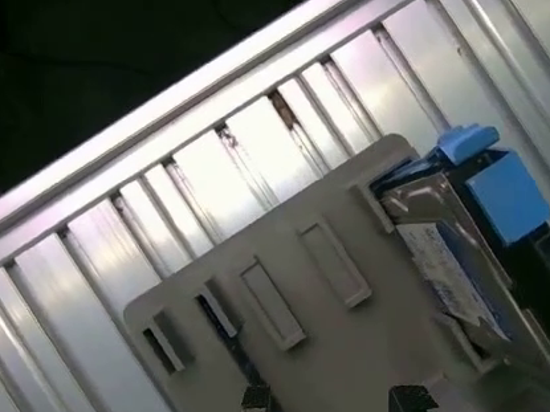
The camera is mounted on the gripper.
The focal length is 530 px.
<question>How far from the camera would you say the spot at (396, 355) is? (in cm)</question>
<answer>32.1</answer>
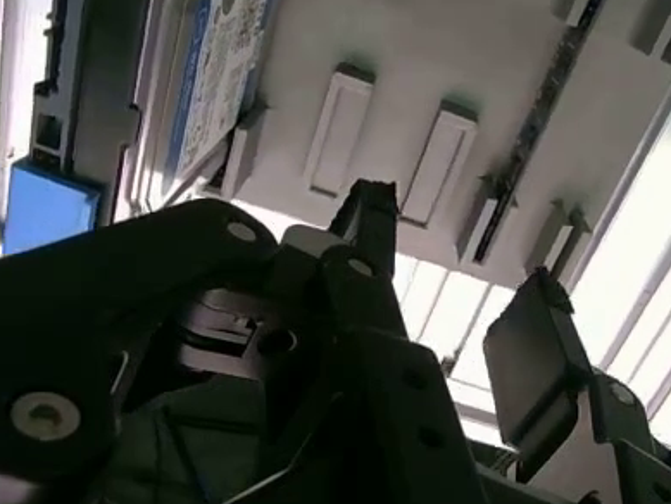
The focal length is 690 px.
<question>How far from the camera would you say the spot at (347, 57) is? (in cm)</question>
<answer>29.6</answer>
